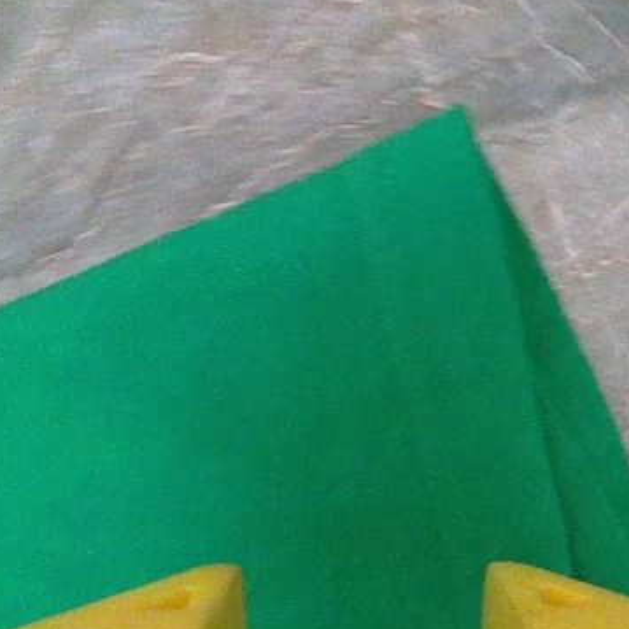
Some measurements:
1. if the hand moves 10 mm straight ahead, does it still fall short of the green cloth located at 328,388
(yes/no)
yes
2. How much lateral travel brings the tool tip in line with the green cloth located at 328,388?
6 mm left
3. To have my jaws aim straight at the green cloth located at 328,388, which way in my camera view: up or down?
up
